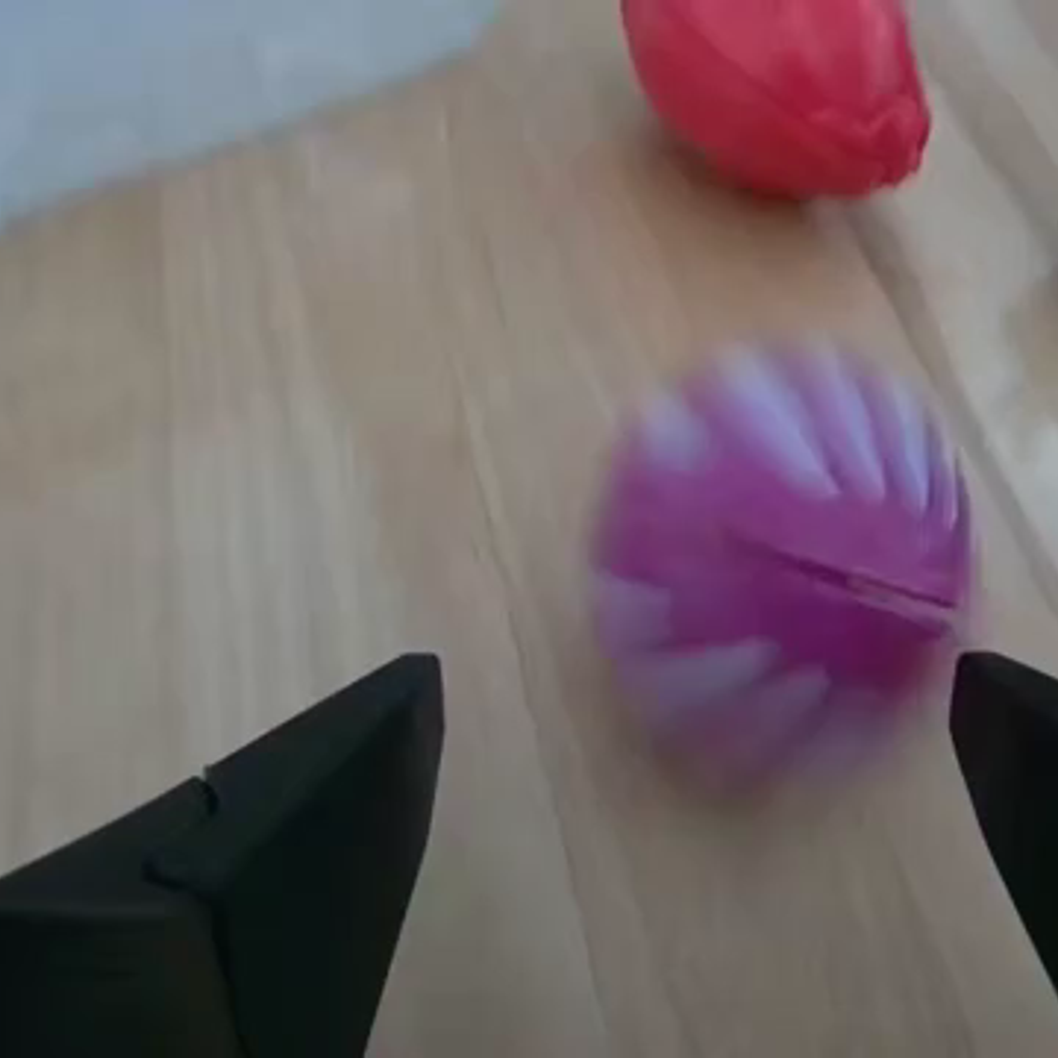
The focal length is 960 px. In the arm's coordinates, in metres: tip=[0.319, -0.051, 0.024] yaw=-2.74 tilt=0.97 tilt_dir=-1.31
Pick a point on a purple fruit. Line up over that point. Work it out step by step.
Purple fruit: at (783, 559)
Spot straight below the gripper: (644, 802)
Gap right in the image ≈ 0.009 m
Gap up in the image ≈ 0.017 m
Image right, in the arm's axes = (cos(yaw), sin(yaw)) = (cos(-2.74), sin(-2.74)) = (-0.920, -0.391)
Image up, in the arm's axes = (-sin(yaw), cos(yaw)) = (0.391, -0.920)
Move = gap right × image right + gap up × image up = 0.009 × (-0.920, -0.391) + 0.017 × (0.391, -0.920) = (-0.002, -0.019) m
New position = tip + move = (0.319, -0.051) + (-0.002, -0.019) = (0.317, -0.070) m
Length of the move = √((-0.002)² + (-0.019)²) = 0.019 m
Lined up before moving (within 0.02 m)? 0.019 < 0.02, so yes
